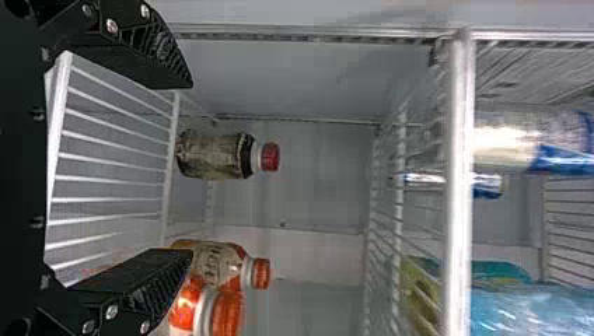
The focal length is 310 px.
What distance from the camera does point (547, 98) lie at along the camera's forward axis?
0.346m

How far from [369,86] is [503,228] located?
0.374m

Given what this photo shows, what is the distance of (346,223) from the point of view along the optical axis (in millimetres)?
533

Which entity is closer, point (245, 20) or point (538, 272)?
point (245, 20)

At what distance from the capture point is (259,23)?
23.4 cm

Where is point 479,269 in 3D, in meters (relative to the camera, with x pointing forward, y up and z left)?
(0.357, -0.122, -0.211)

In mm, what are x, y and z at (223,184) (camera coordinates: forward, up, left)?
(556, -32, 143)

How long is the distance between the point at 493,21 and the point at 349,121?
0.297 metres

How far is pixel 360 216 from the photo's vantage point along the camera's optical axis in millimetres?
533

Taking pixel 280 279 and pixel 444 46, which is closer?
pixel 444 46

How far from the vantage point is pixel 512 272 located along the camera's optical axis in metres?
0.355

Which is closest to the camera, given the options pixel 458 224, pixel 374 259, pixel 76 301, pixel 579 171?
pixel 76 301

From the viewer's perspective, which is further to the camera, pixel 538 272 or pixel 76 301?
pixel 538 272

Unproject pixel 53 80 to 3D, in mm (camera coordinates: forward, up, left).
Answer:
(215, 61, 176)

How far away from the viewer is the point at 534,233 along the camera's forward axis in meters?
0.498

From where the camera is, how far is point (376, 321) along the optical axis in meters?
0.422

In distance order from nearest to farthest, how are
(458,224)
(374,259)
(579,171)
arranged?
(458,224)
(579,171)
(374,259)

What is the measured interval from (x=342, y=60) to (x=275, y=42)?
0.216 ft

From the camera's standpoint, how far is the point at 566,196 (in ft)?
1.505

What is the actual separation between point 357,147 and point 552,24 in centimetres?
34.4

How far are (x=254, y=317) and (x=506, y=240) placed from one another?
0.449 metres

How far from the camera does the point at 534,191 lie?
0.507 metres
